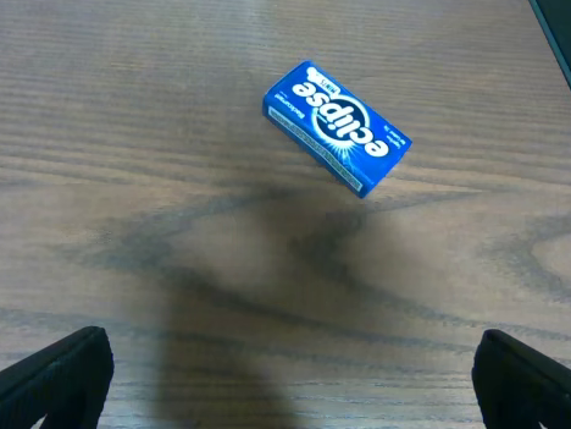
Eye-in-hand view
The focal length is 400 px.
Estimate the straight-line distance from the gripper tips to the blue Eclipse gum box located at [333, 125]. The distance from the fingertips to the blue Eclipse gum box located at [333, 125] is 5.5 in.
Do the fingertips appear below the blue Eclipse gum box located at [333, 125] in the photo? Yes.
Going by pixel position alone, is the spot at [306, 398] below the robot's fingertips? Yes.
